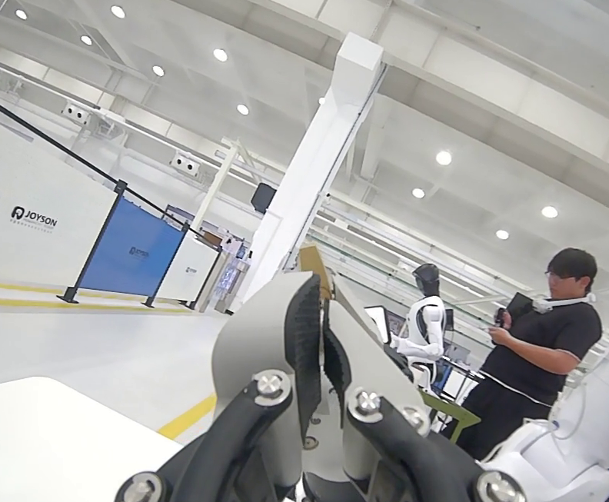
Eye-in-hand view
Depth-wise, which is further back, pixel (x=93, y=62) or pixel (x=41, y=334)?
pixel (x=93, y=62)
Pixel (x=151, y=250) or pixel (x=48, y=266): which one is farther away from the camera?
pixel (x=151, y=250)
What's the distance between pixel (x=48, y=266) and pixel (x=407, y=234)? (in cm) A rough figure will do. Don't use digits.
four hundred eighty-five centimetres
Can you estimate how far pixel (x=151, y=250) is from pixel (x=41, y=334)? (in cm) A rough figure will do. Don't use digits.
one hundred ninety-three centimetres
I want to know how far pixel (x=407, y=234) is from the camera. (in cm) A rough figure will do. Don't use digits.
six hundred eight centimetres
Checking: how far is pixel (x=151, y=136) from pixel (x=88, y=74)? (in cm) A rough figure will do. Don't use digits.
one hundred fifty-three centimetres
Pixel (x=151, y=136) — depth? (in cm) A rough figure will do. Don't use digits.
six hundred eighty-five centimetres
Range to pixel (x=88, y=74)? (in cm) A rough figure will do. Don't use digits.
six hundred ninety-three centimetres
